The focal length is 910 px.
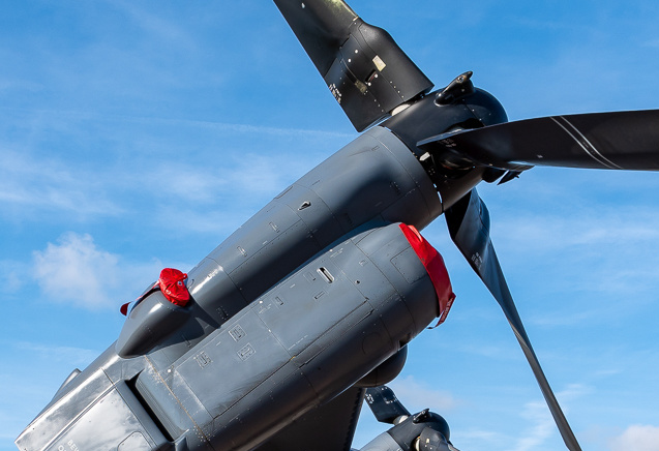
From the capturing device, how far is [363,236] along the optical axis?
31.6 feet

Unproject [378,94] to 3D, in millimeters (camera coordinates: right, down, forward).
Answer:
(559, -1563, 11128)

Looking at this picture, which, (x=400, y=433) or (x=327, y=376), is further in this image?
(x=400, y=433)

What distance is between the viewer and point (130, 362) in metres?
9.68

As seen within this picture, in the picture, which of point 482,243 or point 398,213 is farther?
point 482,243

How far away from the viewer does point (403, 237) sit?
9.56 m

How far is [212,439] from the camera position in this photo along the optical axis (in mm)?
9082

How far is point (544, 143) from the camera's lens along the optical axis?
992 centimetres

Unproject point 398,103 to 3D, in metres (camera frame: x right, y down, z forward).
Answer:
(0.79, -1.42, 10.92)

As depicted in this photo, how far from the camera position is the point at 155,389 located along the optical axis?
30.8 ft

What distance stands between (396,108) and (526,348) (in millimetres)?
3539

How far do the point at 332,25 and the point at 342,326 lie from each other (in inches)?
165

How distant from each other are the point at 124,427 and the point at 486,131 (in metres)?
5.01

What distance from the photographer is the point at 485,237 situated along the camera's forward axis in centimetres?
1218

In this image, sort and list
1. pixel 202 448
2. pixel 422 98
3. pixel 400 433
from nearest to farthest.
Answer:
1. pixel 202 448
2. pixel 422 98
3. pixel 400 433

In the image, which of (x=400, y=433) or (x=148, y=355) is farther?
(x=400, y=433)

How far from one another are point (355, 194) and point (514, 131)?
180 cm

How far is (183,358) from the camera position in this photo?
9460mm

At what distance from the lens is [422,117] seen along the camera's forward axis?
10.6 m

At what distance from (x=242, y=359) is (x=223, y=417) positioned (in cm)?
61

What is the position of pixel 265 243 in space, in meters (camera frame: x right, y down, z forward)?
(-0.69, 0.19, 9.68)

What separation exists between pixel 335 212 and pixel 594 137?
2.71 meters

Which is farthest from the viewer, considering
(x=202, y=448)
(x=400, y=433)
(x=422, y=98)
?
(x=400, y=433)
